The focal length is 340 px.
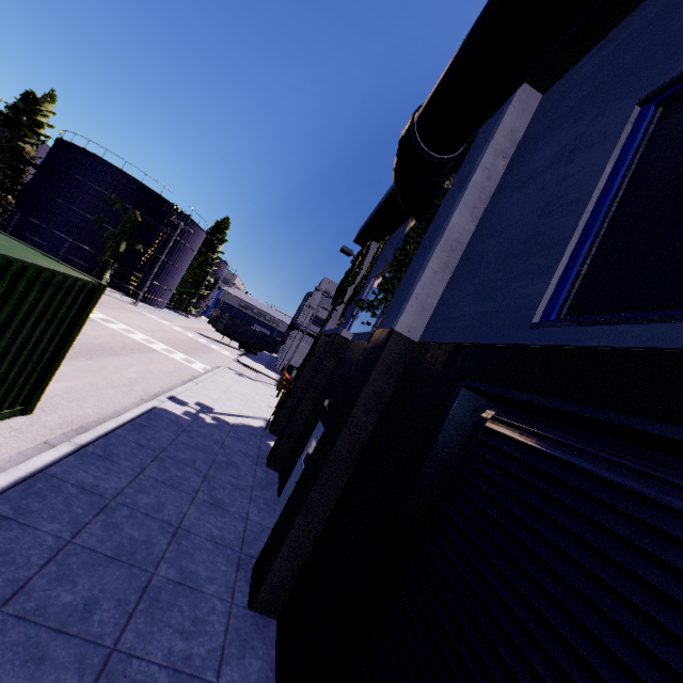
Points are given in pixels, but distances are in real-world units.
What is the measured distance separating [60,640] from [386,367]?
5.06 meters

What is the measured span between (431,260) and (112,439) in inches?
321

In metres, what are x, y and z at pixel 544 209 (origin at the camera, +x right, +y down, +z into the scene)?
(2.43, -1.58, 4.09)

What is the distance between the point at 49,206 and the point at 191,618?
46.0 metres

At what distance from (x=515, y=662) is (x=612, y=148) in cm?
452

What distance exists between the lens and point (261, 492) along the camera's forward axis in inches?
366

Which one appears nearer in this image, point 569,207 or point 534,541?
point 534,541

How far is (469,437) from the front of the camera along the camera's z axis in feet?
12.0

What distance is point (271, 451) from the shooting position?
38.3 feet

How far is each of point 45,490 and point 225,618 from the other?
354cm

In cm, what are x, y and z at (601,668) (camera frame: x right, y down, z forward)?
(137, 172, 180)

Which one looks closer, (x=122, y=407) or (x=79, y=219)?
(x=122, y=407)

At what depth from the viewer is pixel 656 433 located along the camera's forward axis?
1.79m

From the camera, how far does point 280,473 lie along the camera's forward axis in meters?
10.9

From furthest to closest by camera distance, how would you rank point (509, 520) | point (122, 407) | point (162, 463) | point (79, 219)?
point (79, 219) > point (122, 407) > point (162, 463) > point (509, 520)

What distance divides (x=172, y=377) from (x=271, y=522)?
1145 centimetres

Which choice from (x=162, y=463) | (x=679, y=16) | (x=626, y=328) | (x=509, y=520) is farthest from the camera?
(x=162, y=463)

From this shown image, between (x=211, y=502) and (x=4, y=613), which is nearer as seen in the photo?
(x=4, y=613)

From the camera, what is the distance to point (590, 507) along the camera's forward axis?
2.24 metres

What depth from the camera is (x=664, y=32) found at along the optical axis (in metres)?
3.65

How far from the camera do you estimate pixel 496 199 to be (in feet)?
18.5

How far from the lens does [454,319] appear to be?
16.0 ft

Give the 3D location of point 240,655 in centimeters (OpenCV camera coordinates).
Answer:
(-133, 414, 450)
